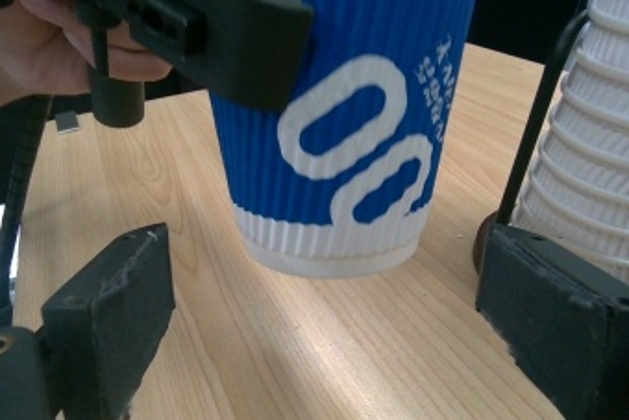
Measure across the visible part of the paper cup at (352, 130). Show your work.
Real span ≈ 5.6 cm
Opposite edges: (211, 100), (438, 149)
Span in pixels = √((438 − 211)² + (149 − 100)²) = 232 px
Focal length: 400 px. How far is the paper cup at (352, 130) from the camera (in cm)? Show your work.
Depth = focal length × real span ÷ span in pixels = 400 × 5.6 ÷ 232 = 9.7 cm
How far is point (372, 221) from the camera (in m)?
0.098
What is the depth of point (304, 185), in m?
0.092
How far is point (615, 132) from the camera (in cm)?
14.9
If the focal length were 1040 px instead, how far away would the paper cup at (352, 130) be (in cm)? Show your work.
Depth = focal length × real span ÷ span in pixels = 1040 × 5.6 ÷ 232 = 25.1 cm
